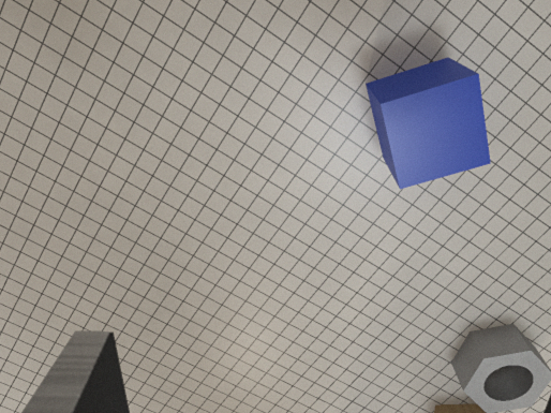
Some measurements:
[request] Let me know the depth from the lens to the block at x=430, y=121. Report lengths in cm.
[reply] 17.4 centimeters
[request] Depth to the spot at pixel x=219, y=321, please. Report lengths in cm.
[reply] 25.4 centimeters
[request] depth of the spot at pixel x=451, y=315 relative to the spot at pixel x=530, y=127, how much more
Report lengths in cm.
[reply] 4.3 centimeters
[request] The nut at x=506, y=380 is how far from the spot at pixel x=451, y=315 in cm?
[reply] 4.9 centimeters
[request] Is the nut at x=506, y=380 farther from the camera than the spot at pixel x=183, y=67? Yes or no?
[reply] Yes
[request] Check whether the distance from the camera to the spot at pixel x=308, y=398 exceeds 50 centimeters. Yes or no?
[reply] No
